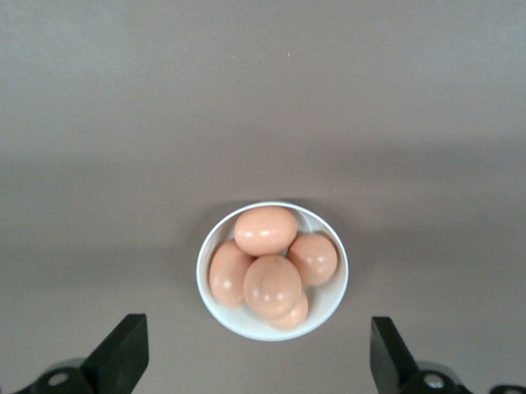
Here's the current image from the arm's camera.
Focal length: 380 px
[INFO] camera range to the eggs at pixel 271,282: 263 mm.
